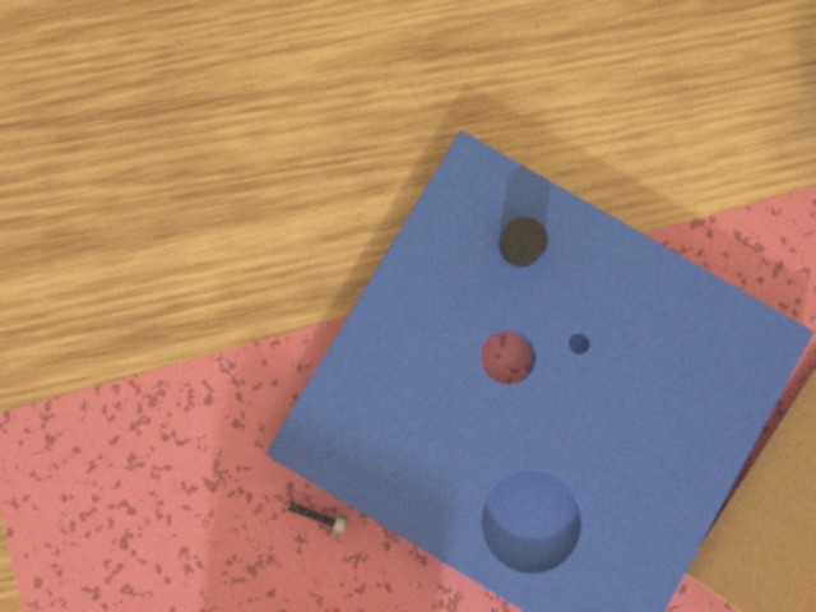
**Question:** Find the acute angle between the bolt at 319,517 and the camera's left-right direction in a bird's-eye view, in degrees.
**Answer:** 20°

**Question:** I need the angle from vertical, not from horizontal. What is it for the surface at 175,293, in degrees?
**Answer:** 90°

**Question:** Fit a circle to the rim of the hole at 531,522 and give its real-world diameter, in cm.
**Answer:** 4.4 cm

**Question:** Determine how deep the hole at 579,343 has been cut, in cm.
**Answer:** 0.6 cm

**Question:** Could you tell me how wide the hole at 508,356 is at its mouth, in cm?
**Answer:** 2.5 cm

